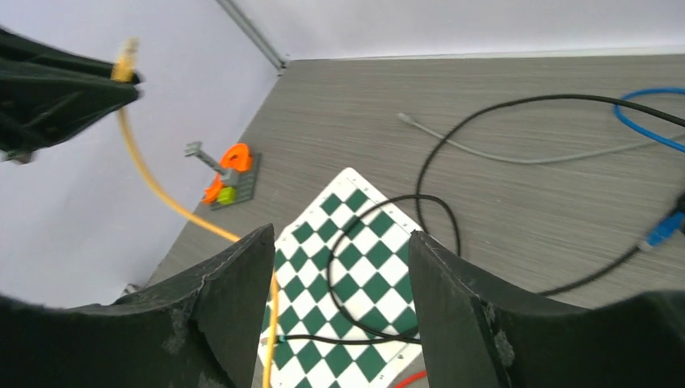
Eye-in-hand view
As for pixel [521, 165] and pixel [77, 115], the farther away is pixel [521, 165].
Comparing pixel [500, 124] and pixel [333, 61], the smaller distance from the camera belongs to pixel [500, 124].
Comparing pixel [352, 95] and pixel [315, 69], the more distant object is pixel [315, 69].
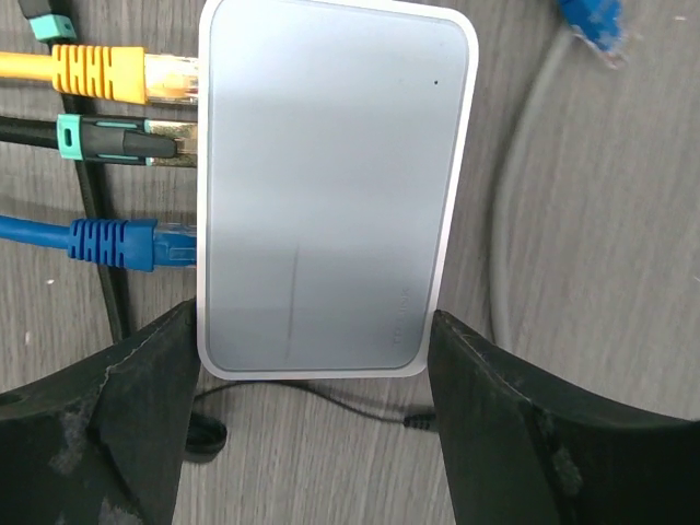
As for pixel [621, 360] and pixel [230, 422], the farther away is pixel [621, 360].
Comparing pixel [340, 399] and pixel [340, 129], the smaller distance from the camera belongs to pixel [340, 129].
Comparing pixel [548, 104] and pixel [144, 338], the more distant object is pixel [548, 104].
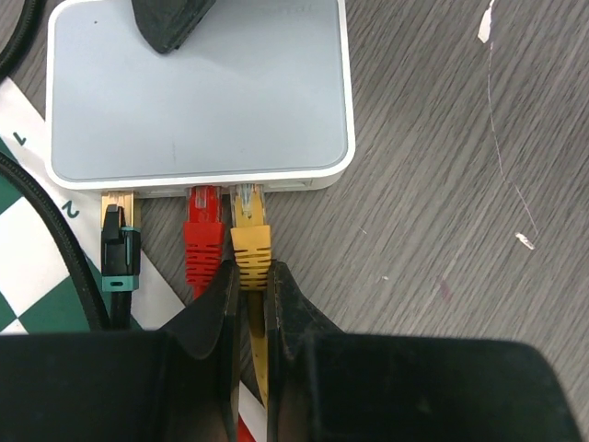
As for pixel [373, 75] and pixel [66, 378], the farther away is pixel [373, 75].
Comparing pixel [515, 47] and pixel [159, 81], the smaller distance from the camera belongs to pixel [159, 81].
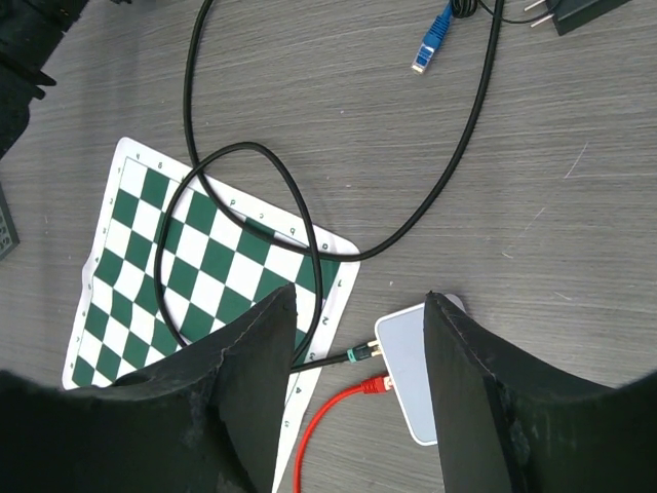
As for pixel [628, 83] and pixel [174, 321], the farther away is pixel [174, 321].
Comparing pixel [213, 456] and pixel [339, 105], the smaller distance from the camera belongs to pixel [213, 456].
